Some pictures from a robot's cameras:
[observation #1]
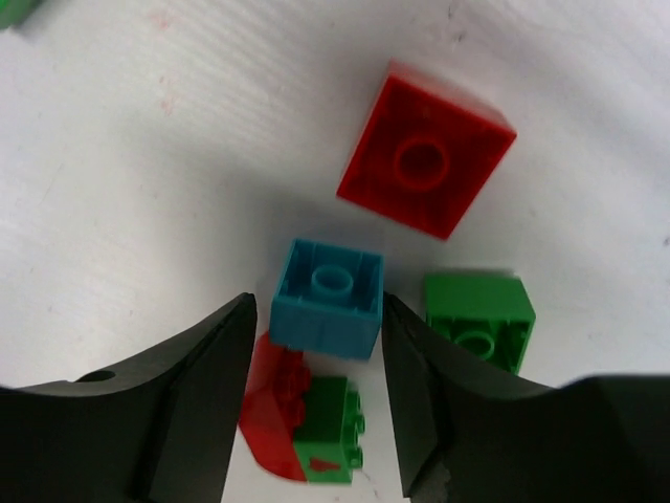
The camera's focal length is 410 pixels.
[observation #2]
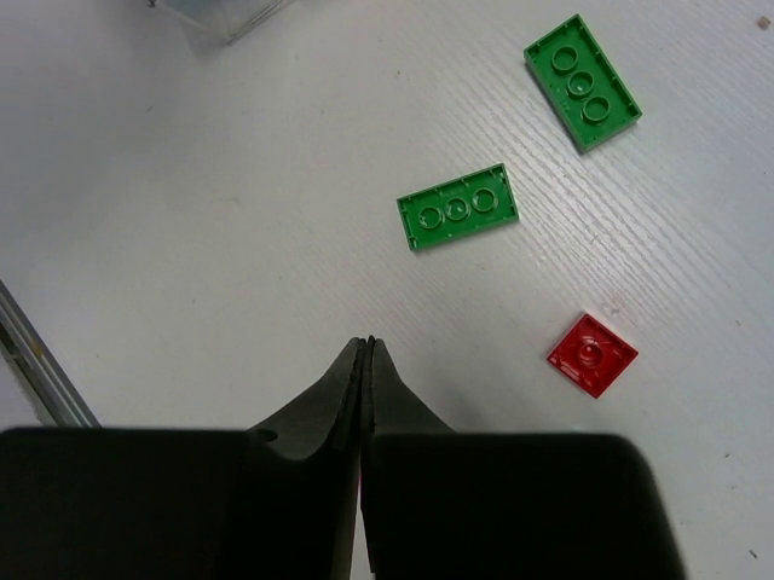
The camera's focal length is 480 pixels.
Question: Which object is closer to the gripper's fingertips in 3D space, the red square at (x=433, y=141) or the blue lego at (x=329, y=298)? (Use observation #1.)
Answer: blue lego

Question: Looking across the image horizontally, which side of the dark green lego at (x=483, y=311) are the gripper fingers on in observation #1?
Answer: left

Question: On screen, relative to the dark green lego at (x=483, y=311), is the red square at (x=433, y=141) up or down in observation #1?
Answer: up

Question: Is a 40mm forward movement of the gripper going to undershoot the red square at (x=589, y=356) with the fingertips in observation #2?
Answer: yes

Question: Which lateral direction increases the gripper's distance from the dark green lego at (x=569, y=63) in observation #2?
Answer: left

